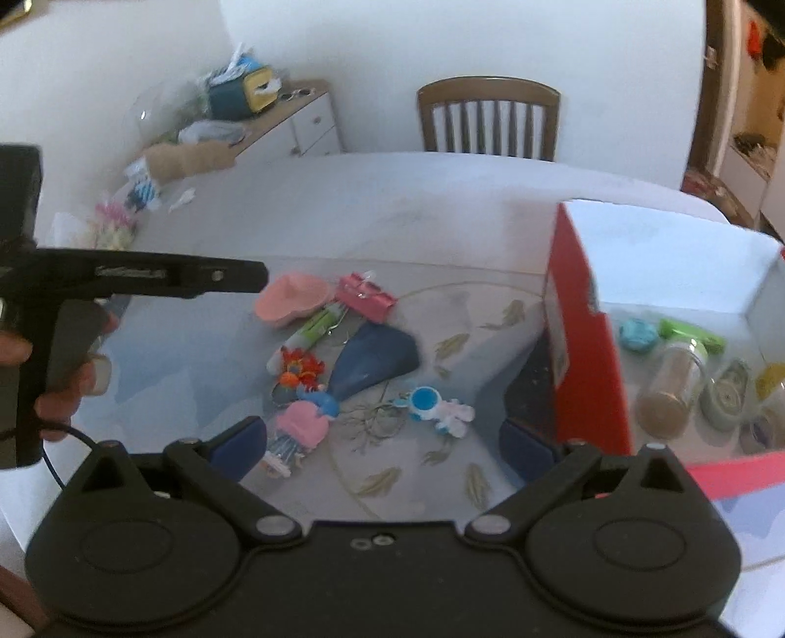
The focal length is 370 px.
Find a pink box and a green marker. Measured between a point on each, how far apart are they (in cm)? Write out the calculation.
Pink box: at (366, 297), depth ≈ 32.4 cm
Green marker: at (314, 329), depth ≈ 32.3 cm
Gap in the image plane ≈ 5.4 cm
Depth gap = 32.4 − 32.3 = 0.1 cm
Total distance = √(gap in the image plane² + depth gap²) = √(5.4² + 0.1²) = 5.4 cm
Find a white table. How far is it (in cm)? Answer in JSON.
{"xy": [373, 206], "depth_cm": 47.3}
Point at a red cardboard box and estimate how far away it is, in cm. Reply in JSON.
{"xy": [572, 314], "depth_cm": 22.6}
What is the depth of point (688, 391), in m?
0.19
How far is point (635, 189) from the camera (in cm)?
44.0
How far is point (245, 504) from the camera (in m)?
0.06
